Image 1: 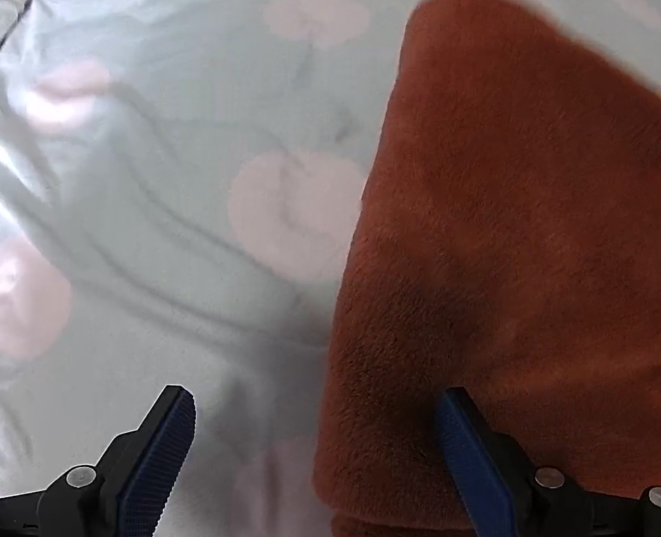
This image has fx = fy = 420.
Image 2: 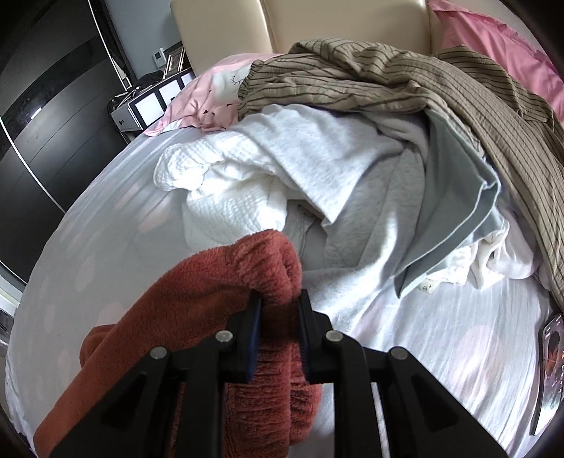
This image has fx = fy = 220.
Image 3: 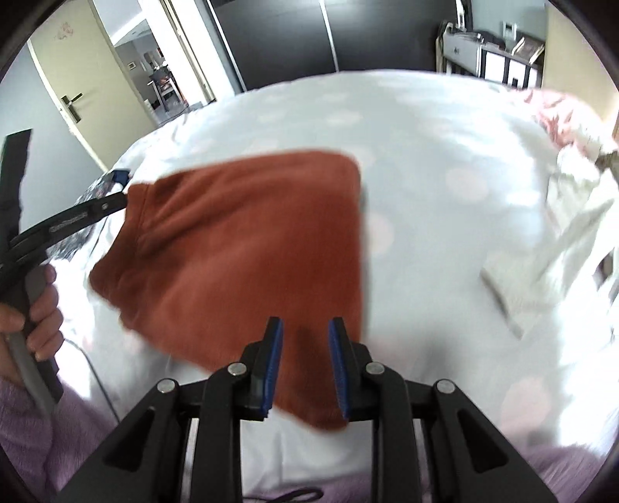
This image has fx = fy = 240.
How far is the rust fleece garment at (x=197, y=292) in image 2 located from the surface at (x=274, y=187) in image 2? I'd say 12.3 centimetres.
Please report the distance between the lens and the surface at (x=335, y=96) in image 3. Around 51.4 centimetres.
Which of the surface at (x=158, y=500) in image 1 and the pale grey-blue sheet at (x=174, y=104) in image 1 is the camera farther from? That would be the pale grey-blue sheet at (x=174, y=104) in image 1.
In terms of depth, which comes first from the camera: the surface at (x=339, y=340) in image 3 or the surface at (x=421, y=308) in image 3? Looks like the surface at (x=339, y=340) in image 3.
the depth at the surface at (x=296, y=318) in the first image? The camera is 18.1 centimetres from the surface at (x=296, y=318) in the first image.
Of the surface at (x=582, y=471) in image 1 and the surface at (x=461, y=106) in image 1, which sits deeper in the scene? The surface at (x=461, y=106) in image 1 is deeper.
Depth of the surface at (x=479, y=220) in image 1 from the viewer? Roughly 12.3 centimetres.
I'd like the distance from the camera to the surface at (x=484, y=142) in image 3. I'd say 32.0 centimetres.
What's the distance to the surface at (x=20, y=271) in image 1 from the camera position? About 18.6 centimetres from the camera.
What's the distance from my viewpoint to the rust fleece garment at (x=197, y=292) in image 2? 11.4 centimetres or so.
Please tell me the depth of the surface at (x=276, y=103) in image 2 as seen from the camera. I'd estimate 21.6 centimetres.
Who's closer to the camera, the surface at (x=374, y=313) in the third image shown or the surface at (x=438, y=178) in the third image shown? Closer: the surface at (x=374, y=313) in the third image shown
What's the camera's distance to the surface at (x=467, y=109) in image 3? About 38.6 centimetres.
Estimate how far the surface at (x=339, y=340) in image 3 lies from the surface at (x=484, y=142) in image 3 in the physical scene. I get 47.9 centimetres.
